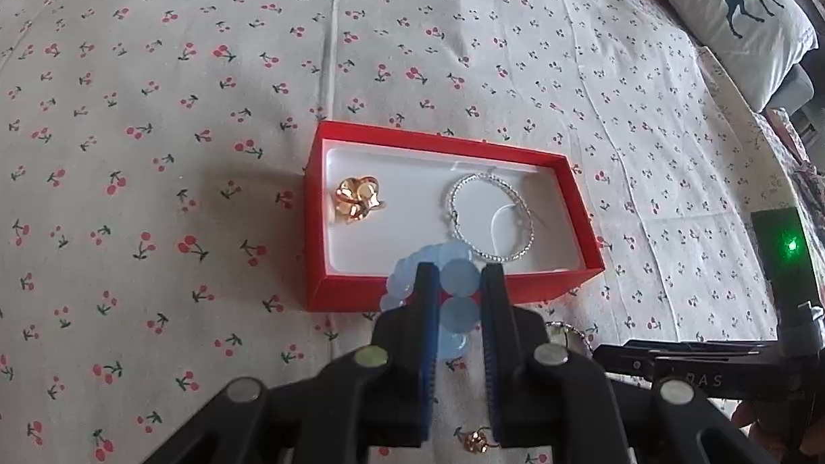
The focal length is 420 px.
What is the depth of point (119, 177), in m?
0.187
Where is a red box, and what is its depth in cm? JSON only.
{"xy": [326, 291], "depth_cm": 18.7}
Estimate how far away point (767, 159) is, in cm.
52.3
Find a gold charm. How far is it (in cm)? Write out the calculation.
Location: (357, 194)
Opposite edges: (352, 178), (363, 219)
Span in the image = sqrt((363 - 352)^2 + (219 - 178)^2) = 42 px
Physical span ≈ 2.3 cm
Distance = focal length * physical span / span in the image = 420 * 2.3 / 42 = 23.0 cm
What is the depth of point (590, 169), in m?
0.387
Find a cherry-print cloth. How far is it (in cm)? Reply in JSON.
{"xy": [146, 41], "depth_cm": 23.6}
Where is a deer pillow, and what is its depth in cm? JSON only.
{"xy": [732, 7], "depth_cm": 70.4}
